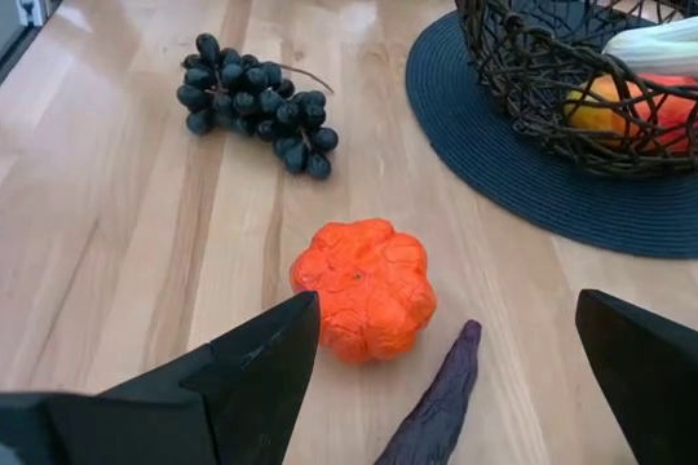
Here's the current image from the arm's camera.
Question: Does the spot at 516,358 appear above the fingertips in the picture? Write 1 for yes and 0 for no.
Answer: 0

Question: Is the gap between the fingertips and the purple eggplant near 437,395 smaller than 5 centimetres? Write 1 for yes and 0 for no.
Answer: 0

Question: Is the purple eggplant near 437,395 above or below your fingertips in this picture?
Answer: below

